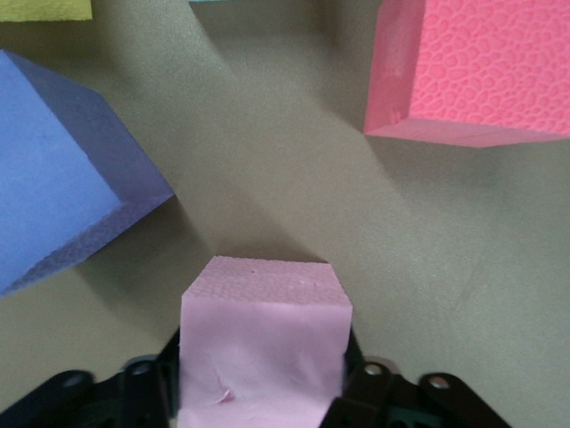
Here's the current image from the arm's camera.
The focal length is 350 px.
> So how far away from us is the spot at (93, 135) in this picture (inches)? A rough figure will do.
The depth is 5 in.
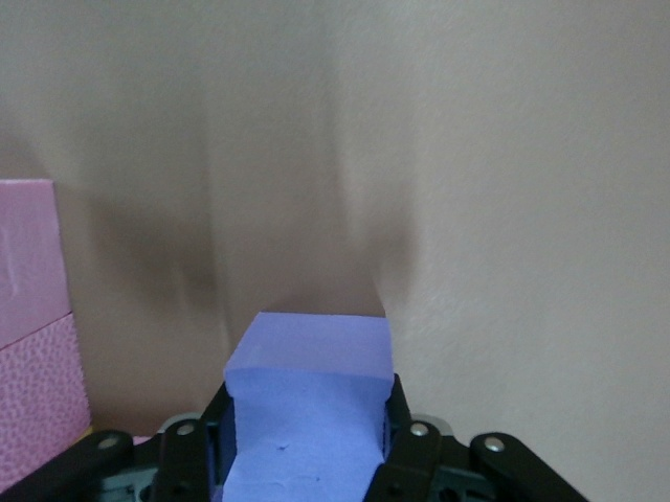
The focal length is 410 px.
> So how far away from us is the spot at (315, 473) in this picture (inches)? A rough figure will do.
The depth is 5 in.
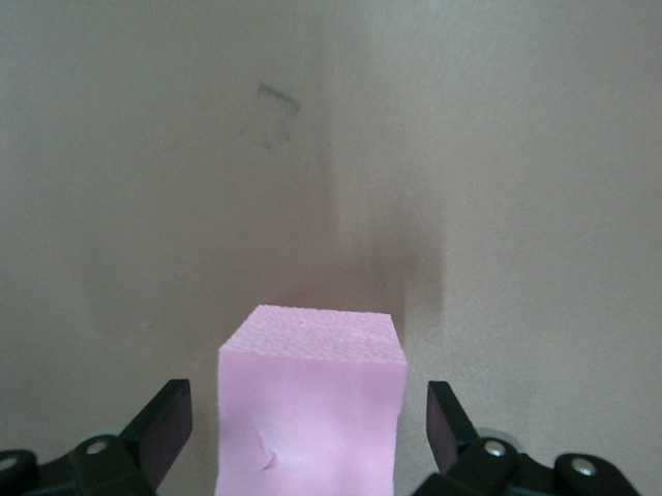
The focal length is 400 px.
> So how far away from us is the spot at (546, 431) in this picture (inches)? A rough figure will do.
The depth is 7 in.
